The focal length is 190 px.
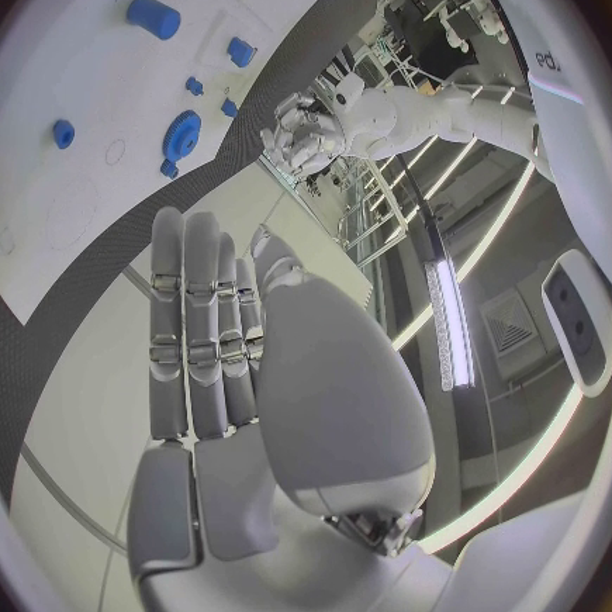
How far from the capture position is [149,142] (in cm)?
13.5

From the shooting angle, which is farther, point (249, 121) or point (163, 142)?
point (249, 121)

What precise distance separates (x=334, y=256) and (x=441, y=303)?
0.826 metres

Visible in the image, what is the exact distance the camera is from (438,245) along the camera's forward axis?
2.074 ft

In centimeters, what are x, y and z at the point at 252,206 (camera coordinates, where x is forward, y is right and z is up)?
(109.3, -32.6, 49.8)

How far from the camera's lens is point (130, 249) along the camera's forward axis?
231mm

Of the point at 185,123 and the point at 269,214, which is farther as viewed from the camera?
the point at 269,214

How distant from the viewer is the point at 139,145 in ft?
0.405

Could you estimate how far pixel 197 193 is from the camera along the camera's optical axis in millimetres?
378

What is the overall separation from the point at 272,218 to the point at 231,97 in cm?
95.6

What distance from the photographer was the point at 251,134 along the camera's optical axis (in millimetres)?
409

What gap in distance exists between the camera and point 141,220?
220 mm

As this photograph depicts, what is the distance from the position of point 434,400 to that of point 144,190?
2601mm

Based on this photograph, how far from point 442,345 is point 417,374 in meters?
1.929

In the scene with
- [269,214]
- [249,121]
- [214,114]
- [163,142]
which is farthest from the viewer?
[269,214]

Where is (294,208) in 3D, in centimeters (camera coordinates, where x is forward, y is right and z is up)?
(119.5, -7.0, 51.2)

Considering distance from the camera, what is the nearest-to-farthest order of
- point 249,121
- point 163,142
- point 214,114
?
point 163,142 < point 214,114 < point 249,121

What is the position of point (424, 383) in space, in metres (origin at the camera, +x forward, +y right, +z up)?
(2.055, 1.472, -0.760)

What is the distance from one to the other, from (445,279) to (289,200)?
0.969 m

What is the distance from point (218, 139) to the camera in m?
0.278

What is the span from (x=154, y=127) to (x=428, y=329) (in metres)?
2.841

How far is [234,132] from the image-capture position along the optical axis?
32.2cm
